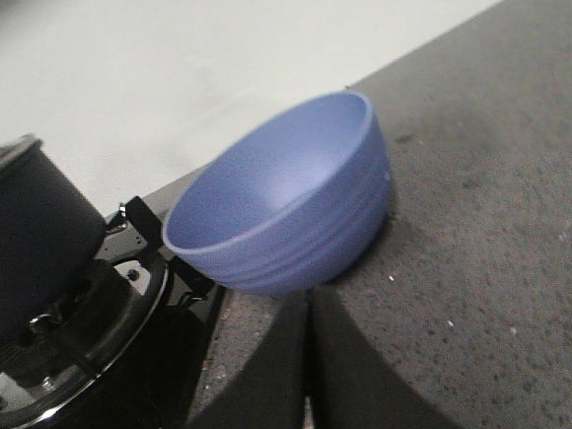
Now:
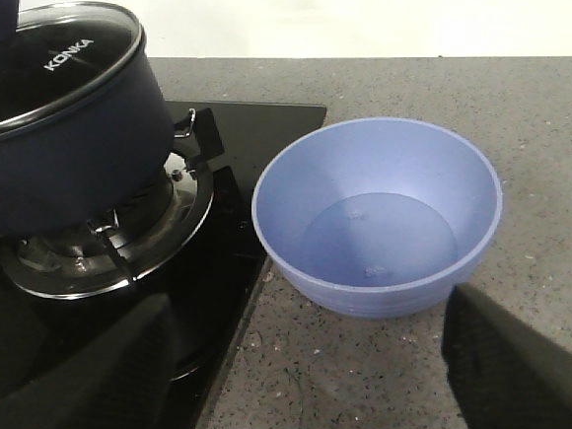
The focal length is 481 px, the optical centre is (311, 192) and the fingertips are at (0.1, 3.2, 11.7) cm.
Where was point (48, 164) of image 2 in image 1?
out of view
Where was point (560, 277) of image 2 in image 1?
[493, 172]
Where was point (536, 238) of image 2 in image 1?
[460, 155]
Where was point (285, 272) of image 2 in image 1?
[200, 265]
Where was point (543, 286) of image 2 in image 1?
[479, 186]
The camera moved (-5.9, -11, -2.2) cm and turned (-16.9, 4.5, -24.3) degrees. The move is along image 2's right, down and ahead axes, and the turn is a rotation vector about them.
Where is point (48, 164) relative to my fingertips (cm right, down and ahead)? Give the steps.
Match in image 1: out of view, so can't triangulate
Estimated depth ≈ 28.2 cm
Right of the camera ≈ -15.2 cm
Down from the camera ≈ -1.7 cm
From the fingertips = (right, down, depth) − fingertips = (-15.2, -1.7, 28.2) − (0.1, 3.2, 11.7) = (-15.3, -4.9, 16.5) cm
If I closed now, would that point be between the fingertips? no
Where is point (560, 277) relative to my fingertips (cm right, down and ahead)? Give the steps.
Match in image 1: (493, 172)
Lens distortion: small
With the camera's turn undone = (493, 172) rotated by (16.9, -4.5, 24.3) degrees = (479, 102)
Shift in y = 102 − 277 = -175 px
Pixels from centre = 102 − 192 = -90 px
Depth = (focal length × move down − pixels from centre × move ahead) / shift = (481 × (-11) − (-90) × (-2.2)) / (-175) = (-5291 − 198) / (-175) = -5489 / (-175) = 31.4 cm
Right of the camera ≈ 16.1 cm
Down from the camera ≈ 5.5 cm
From the fingertips = (right, down, depth) − fingertips = (16.1, 5.5, 31.4) − (0.1, 3.2, 11.7) = (16.0, 2.3, 19.7) cm
If I closed now, would that point be between the fingertips? no
